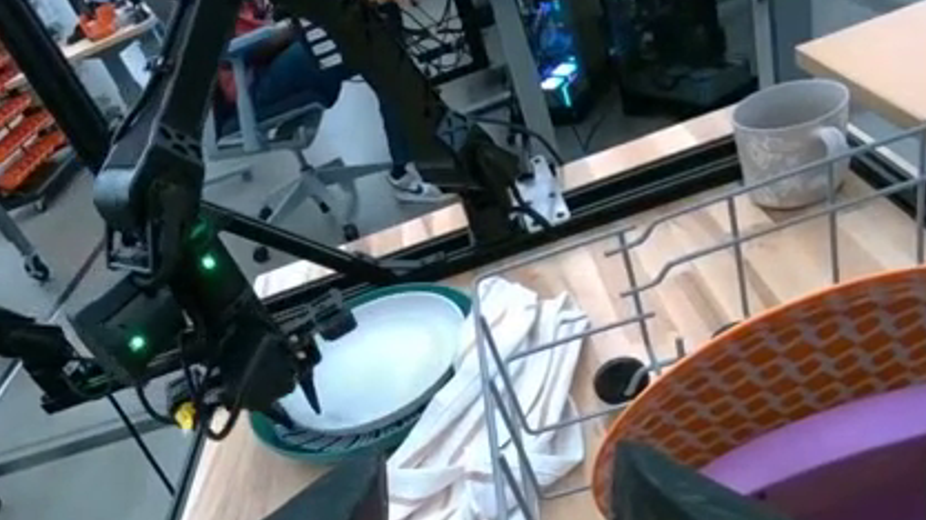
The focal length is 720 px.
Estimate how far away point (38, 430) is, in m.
2.672
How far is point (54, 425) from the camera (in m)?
2.643
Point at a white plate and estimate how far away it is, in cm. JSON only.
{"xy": [383, 367], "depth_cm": 70.0}
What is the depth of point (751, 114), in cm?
72.4
